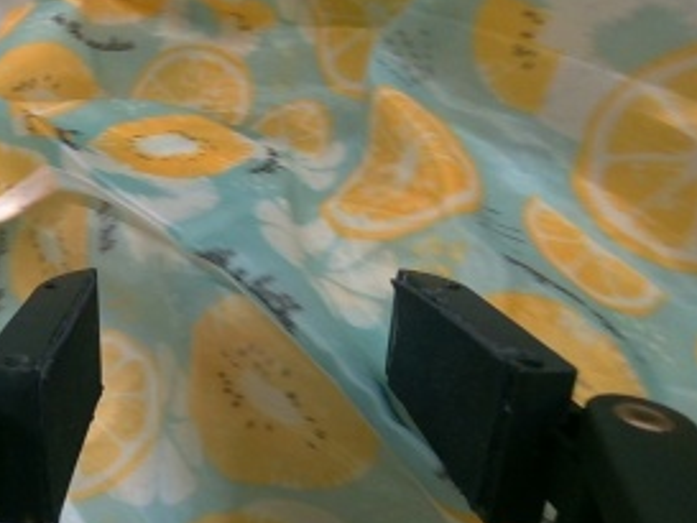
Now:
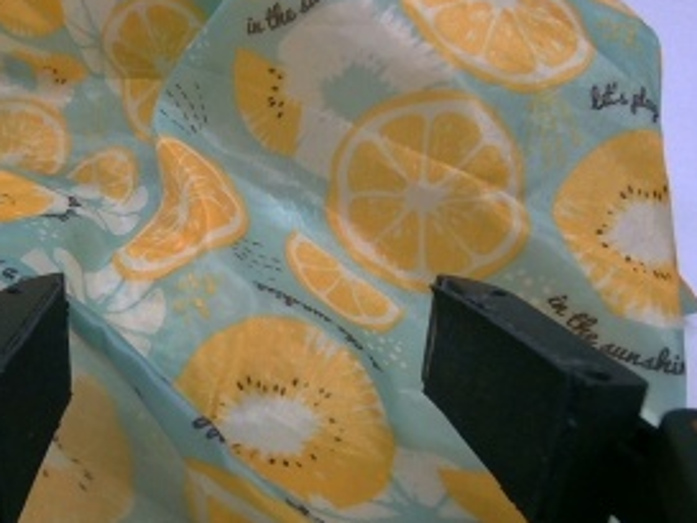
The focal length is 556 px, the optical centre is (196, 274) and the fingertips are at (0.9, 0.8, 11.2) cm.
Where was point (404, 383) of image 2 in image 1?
[675, 381]
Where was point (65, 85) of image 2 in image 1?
[249, 32]
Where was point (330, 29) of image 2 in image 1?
out of view
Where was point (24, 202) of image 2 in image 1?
[225, 149]
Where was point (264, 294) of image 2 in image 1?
[514, 268]
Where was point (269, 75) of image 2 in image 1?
[523, 19]
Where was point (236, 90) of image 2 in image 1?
[474, 37]
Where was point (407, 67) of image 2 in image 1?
out of view
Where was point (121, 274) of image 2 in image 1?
[335, 231]
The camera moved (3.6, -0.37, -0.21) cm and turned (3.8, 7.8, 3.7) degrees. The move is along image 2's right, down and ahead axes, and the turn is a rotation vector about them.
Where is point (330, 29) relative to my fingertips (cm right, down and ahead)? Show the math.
Same point in image 1: out of view, so can't triangulate
Estimated depth ≈ 14.5 cm
Right of the camera = (x - centre x) * depth / focal length = (330 - 196) * 14.5 / 556 = 3.5 cm
Down from the camera = (y - centre y) * depth / focal length = (29 - 274) * 14.5 / 556 = -6.4 cm
Offset = (right, down, depth) - fingertips = (3.5, -6.4, 14.5) - (0.9, 0.8, 11.2) = (2.6, -7.2, 3.3) cm
Would closing now pinch that exact spot? no
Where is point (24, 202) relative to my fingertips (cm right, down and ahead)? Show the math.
Same point in image 1: (225, 149)
Lens distortion: small
Corrected for the turn = (225, 149) rotated by (-3.8, -7.8, -3.7) degrees = (142, 188)
Shift in x = 142 - 24 = 118 px
Pixels from centre = 142 - 196 = -54 px
Depth = (focal length * move right - pixels from centre * move ahead) / shift = (556 * 3.6 - (-54) * (-0.21)) / 118 = (2001.6 - 11.34) / 118 = 1990.26 / 118 = 16.9 cm
Right of the camera = (x - centre x) * depth / focal length = (24 - 196) * 16.9 / 556 = -5.2 cm
Down from the camera = (y - centre y) * depth / focal length = (202 - 274) * 16.9 / 556 = -2.2 cm
Offset = (right, down, depth) - fingertips = (-5.2, -2.2, 16.9) - (0.9, 0.8, 11.2) = (-6.1, -3.0, 5.7) cm
Would closing now pinch that exact spot? no
